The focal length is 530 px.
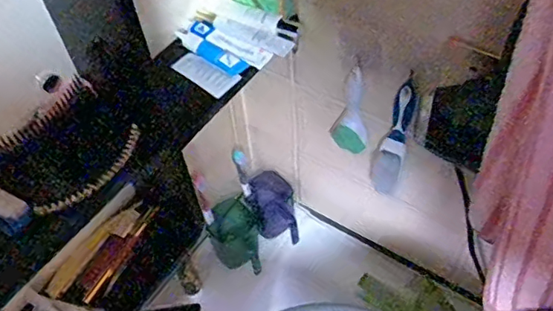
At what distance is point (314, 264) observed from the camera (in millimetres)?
957

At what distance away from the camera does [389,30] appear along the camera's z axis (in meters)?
0.58

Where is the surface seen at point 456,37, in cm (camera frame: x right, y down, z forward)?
(18.2, -11.9, 53.7)

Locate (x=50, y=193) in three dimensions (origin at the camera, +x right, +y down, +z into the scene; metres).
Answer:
(-0.209, 0.035, 0.499)

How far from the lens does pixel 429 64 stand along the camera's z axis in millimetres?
578

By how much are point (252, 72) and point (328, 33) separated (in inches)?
4.33

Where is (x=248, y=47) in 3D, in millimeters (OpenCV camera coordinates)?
(-32, -123, 609)

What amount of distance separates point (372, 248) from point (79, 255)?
0.51 m

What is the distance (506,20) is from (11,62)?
1.564 feet

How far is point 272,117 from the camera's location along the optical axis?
2.799 ft

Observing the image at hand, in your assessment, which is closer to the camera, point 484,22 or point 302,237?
point 484,22

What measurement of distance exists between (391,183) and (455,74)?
209 millimetres

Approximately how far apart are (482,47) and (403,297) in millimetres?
519

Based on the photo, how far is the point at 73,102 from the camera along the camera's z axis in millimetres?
515

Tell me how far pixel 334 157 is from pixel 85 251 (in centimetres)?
38.4

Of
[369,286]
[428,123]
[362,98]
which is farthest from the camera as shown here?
[369,286]

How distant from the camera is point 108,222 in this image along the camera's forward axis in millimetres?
656

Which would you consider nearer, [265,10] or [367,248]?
[265,10]

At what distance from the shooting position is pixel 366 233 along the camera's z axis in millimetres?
929

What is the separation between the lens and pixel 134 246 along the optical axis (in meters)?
0.67

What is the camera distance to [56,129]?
50.9cm

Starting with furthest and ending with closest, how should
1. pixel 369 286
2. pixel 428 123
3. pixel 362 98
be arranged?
pixel 369 286 > pixel 362 98 > pixel 428 123

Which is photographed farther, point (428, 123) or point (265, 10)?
point (265, 10)
